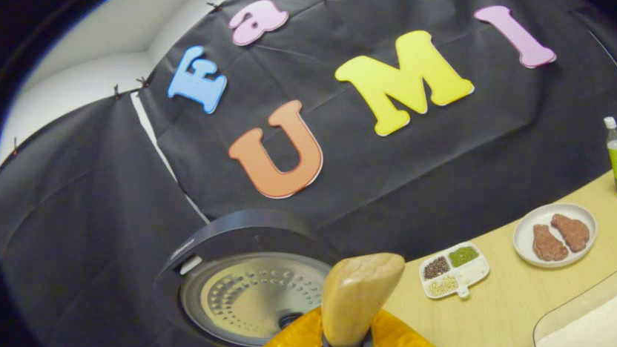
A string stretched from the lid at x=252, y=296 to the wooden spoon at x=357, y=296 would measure 16cm.
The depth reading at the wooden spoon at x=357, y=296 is 8cm.
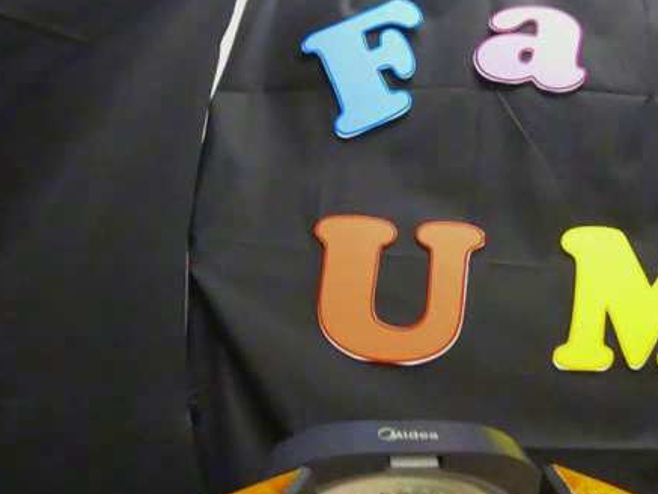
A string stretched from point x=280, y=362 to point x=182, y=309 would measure 23cm.
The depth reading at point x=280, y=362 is 88cm.
